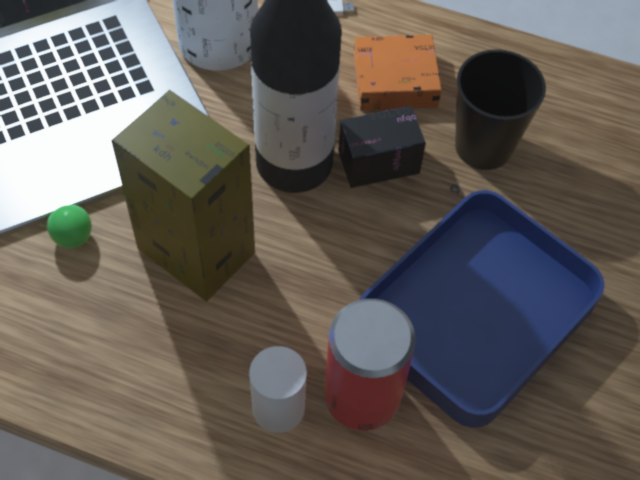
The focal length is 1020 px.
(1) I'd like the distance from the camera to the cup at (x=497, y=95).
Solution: 39.3 inches
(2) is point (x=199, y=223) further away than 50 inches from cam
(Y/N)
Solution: N
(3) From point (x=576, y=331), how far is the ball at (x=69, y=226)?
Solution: 18.3 inches
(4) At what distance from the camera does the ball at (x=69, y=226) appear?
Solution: 36.1 inches
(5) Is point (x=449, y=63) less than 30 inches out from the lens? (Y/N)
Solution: N
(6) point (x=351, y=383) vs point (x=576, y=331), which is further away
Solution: Point (x=576, y=331)
